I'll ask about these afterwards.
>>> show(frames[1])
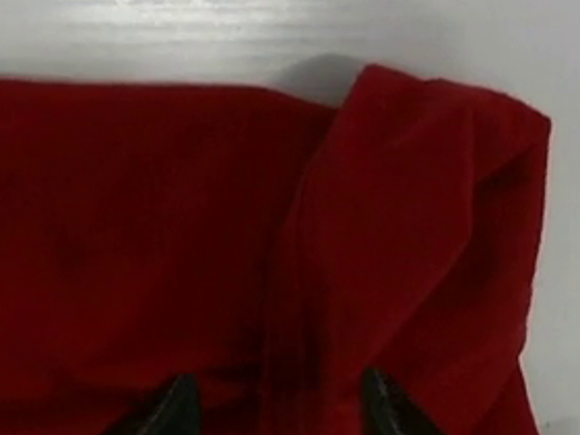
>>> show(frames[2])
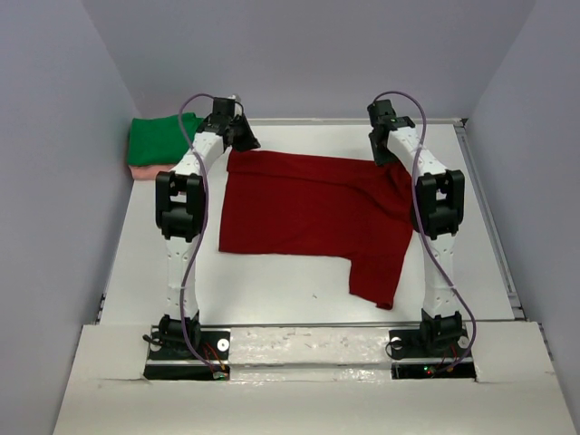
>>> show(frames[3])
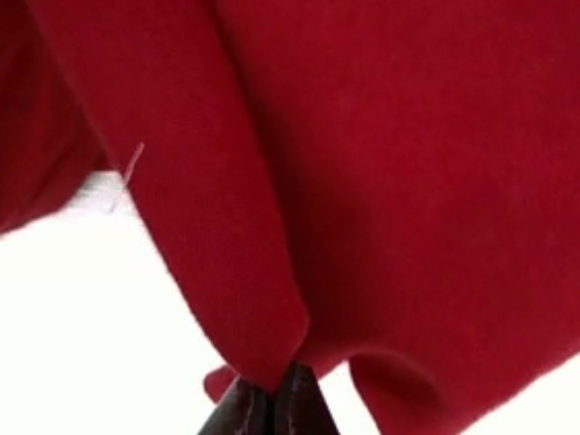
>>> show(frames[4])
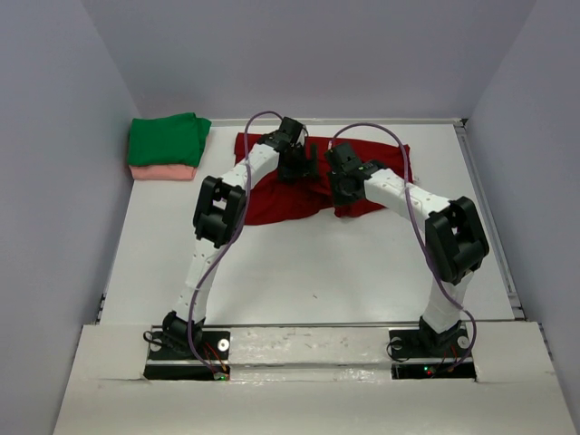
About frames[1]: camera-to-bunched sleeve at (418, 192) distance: 0.171 m
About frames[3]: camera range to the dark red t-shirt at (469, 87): 0.162 m
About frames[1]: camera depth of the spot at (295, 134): 0.187 m
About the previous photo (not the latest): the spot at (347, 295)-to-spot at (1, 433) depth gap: 0.062 m
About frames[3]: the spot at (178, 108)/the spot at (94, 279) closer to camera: The spot at (178, 108)
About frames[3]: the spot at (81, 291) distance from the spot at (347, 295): 0.085 m
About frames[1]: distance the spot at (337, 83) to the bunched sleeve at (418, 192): 0.035 m
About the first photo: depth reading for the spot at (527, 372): 0.234 m
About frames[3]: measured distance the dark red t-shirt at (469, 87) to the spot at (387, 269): 0.039 m
